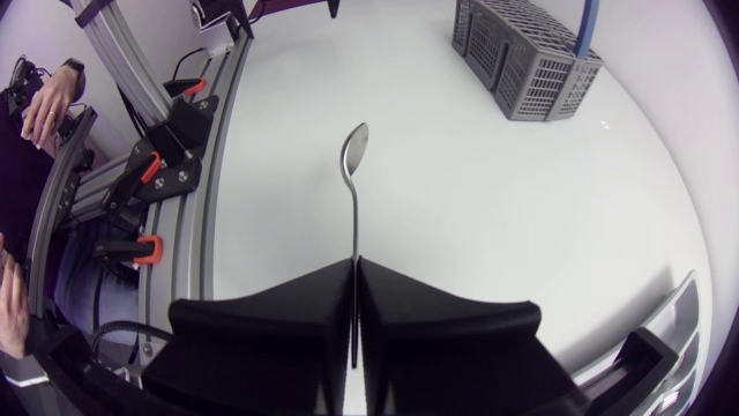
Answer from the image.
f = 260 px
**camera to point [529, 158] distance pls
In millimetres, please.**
271

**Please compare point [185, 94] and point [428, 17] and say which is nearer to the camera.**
point [185, 94]

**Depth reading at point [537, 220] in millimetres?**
232

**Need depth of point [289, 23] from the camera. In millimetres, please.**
513

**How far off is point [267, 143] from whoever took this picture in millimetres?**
313

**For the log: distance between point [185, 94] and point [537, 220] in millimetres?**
516

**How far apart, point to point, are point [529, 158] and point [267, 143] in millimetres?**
327

